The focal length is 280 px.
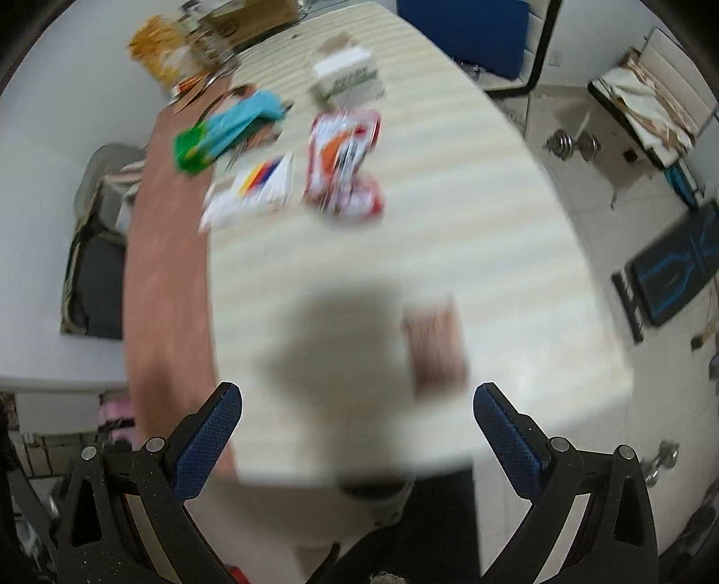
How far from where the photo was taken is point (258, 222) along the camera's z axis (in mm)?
349

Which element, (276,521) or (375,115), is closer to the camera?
(375,115)

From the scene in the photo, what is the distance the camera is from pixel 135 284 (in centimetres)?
43.8

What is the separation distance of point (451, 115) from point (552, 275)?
0.799 feet

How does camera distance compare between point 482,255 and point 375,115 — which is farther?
point 375,115

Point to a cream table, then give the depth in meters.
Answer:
(404, 251), 0.285 meters

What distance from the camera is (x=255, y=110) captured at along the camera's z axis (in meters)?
0.354

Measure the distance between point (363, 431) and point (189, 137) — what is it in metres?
0.559

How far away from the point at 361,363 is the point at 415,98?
371 millimetres

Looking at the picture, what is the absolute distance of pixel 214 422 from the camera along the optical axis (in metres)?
0.081

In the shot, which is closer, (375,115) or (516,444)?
(516,444)

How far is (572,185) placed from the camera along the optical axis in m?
0.877

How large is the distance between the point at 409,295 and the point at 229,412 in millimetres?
215

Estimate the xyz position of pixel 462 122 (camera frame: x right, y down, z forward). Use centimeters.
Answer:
(14.0, -24.3, 28.6)

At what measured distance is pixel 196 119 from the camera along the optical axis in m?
0.484

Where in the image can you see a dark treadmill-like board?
(669,274)

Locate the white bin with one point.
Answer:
(375, 494)

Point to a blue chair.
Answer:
(472, 32)

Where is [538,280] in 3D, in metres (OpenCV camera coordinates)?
(0.185, -0.027, 0.237)

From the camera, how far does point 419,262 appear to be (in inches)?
10.97

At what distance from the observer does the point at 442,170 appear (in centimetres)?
28.5

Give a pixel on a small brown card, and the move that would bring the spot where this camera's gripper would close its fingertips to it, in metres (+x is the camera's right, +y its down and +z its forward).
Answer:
[433,343], offset (0.074, -0.001, 0.130)
